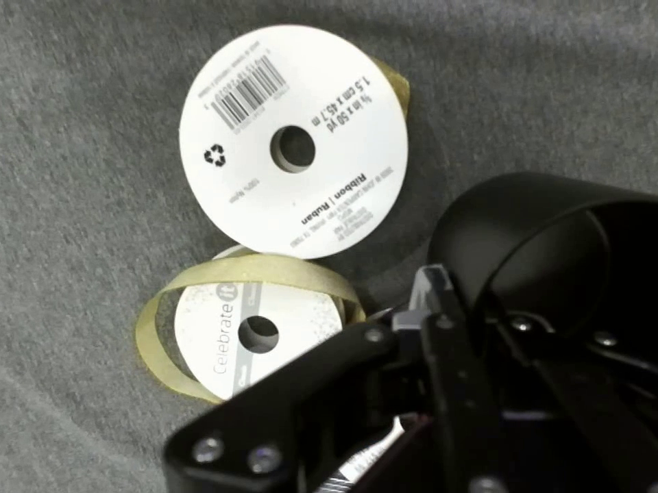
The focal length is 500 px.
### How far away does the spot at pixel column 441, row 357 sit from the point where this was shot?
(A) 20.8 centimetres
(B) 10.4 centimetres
B

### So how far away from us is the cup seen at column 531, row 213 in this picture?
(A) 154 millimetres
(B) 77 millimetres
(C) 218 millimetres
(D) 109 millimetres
A

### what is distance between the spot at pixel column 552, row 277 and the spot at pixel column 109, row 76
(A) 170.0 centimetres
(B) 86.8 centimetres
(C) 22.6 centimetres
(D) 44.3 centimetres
C

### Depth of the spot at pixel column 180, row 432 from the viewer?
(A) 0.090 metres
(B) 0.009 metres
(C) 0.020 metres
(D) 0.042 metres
A

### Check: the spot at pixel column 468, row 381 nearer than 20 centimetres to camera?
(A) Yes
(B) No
A

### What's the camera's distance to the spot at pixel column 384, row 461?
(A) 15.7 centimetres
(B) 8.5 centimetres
B

